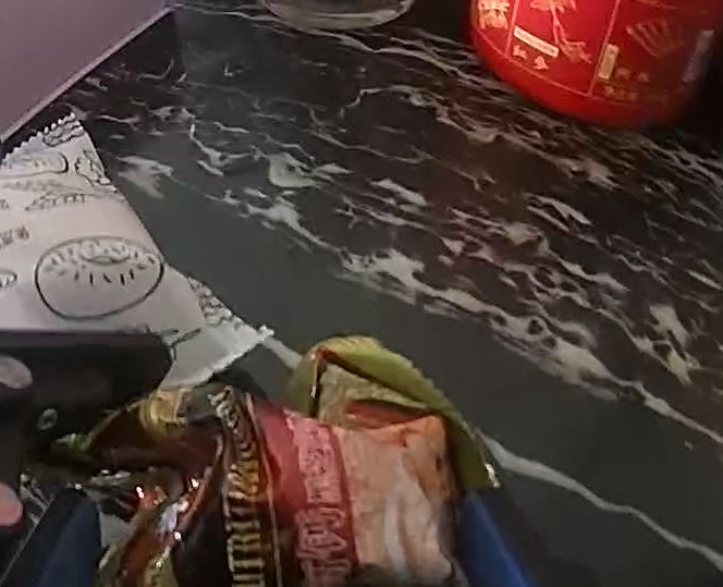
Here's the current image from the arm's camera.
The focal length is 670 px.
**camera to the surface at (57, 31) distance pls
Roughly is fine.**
9 inches

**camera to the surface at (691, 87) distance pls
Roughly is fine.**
9 inches

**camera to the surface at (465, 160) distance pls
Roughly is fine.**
9 inches

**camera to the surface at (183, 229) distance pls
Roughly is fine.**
8 inches

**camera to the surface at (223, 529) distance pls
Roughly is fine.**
4 inches

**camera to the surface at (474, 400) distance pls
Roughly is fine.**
7 inches

